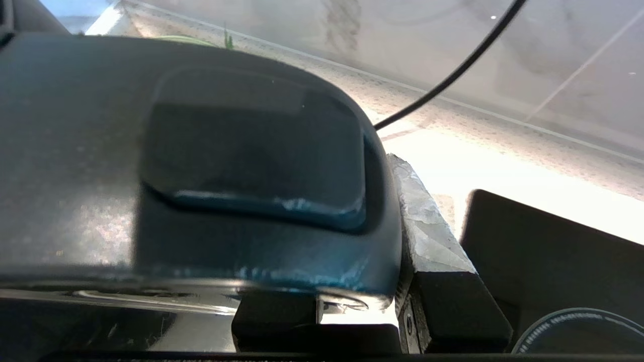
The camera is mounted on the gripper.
Q1. Depth to the spot at (626, 38), please. Roughly is fine.
A1. 10 inches.

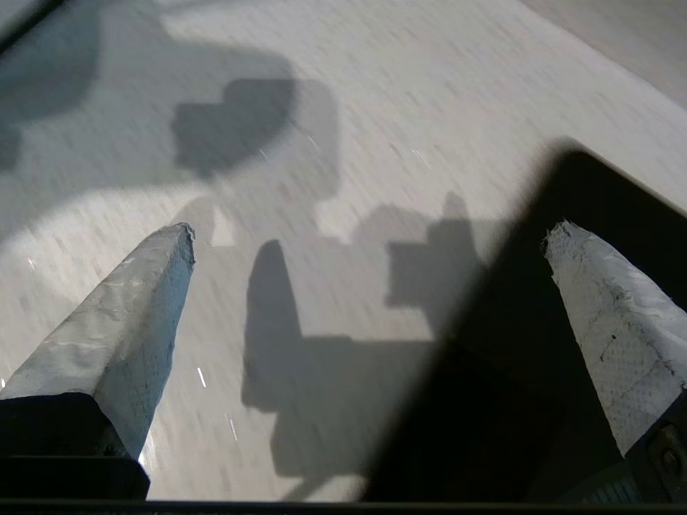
Q2. Depth to the spot at (4, 345), please. Roughly is fine.
A2. 7 inches.

